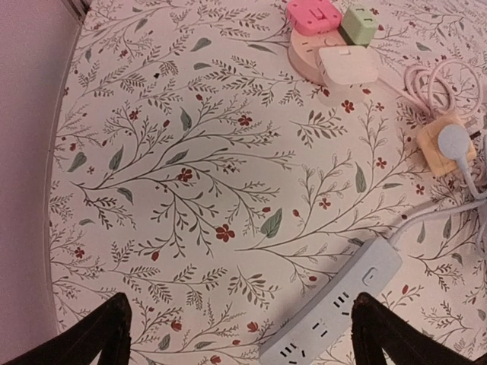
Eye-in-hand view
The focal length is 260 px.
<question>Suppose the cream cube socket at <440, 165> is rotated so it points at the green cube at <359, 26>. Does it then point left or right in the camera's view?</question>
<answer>Left</answer>
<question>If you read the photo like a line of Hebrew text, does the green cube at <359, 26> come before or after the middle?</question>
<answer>Before</answer>
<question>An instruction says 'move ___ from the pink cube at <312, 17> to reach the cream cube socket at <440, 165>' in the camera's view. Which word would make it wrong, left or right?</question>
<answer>Left</answer>
